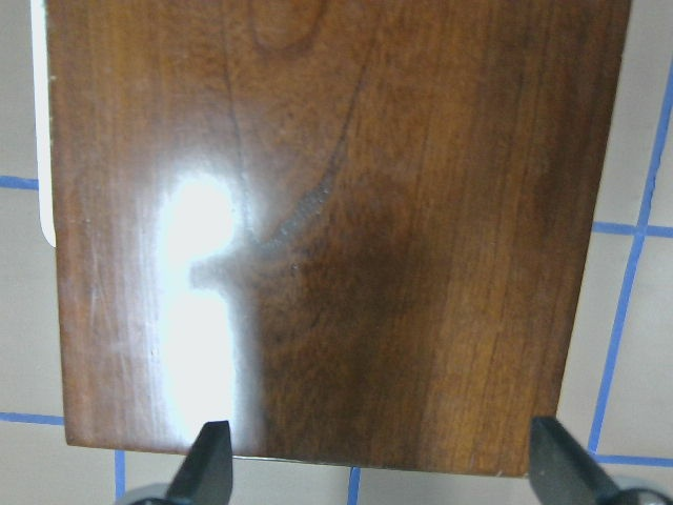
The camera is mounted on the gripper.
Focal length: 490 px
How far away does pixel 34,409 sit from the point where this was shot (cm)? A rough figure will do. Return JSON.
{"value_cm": 49}

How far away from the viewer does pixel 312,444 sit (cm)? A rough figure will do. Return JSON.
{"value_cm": 26}

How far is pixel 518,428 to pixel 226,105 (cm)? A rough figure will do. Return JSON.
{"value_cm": 22}

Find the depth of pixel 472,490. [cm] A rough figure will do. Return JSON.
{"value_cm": 51}

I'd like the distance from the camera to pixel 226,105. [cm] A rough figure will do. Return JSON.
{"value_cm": 22}

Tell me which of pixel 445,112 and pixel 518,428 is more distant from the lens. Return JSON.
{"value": "pixel 518,428"}

